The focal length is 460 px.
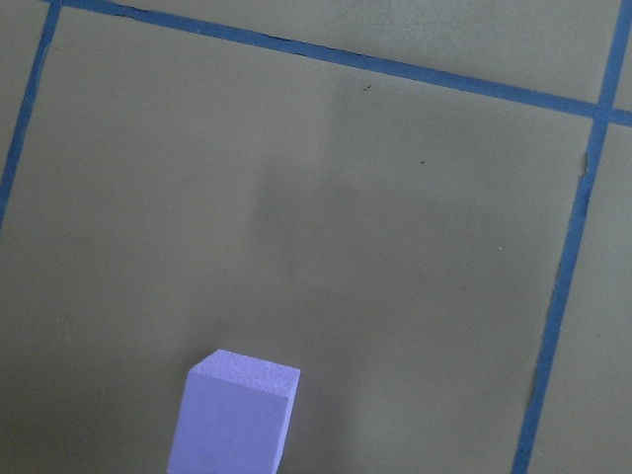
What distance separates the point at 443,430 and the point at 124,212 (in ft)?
0.88

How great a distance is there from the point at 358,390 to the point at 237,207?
152 mm

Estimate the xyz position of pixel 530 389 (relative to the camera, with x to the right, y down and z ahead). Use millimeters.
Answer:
(142, 103, 304)

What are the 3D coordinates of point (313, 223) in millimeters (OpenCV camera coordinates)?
(-3, -8, 319)

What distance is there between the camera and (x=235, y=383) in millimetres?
259

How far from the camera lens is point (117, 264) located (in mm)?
328

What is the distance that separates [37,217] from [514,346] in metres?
0.35

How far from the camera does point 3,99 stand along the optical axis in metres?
0.34

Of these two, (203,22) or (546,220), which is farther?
(203,22)

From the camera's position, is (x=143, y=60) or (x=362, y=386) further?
(x=143, y=60)

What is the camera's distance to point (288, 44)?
32.5 centimetres

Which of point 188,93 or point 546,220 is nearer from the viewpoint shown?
point 546,220

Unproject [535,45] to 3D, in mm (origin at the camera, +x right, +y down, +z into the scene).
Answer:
(150, -130, 313)

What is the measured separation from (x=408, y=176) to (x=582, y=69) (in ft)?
0.45

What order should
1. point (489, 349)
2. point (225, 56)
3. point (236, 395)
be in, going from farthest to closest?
1. point (225, 56)
2. point (489, 349)
3. point (236, 395)

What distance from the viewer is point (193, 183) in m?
0.33

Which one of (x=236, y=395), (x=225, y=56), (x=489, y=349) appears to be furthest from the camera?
(x=225, y=56)

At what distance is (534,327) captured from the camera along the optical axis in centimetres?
30.6

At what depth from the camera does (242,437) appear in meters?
0.26

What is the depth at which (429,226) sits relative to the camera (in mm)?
313

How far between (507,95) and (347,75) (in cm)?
11.1

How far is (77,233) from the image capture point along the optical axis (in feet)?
1.09

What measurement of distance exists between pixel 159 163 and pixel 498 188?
0.24 metres
